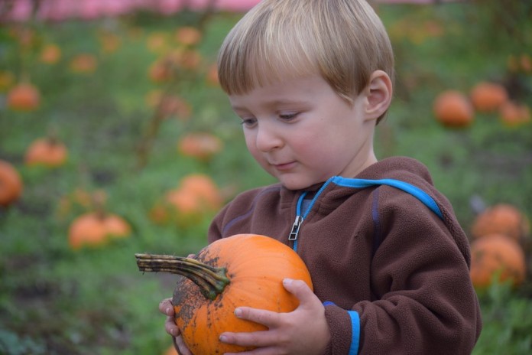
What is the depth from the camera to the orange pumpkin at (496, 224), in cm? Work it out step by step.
Opposite edges: (472, 224), (529, 228)
Actual size across the view ≈ 34.9 cm
Size in pixels = √((529 − 472)² + (228 − 224)²) = 57 px
Focal length ≈ 690 px
Distance from the camera = focal length × actual size / size in pixels = 690 × 34.9 / 57 = 422.5 cm
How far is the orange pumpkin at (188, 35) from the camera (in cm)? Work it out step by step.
Opposite edges: (175, 36), (201, 36)
Actual size across the view ≈ 37.7 cm
Size in pixels = 201 − 175 = 26 px
Distance from the camera = focal length × actual size / size in pixels = 690 × 37.7 / 26 = 1000.5 cm
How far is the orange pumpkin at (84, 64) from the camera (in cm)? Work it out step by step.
Opposite edges: (69, 64), (96, 64)
Actual size across the view ≈ 37.9 cm
Size in pixels = 96 − 69 = 27 px
Distance from the camera = focal length × actual size / size in pixels = 690 × 37.9 / 27 = 968.6 cm
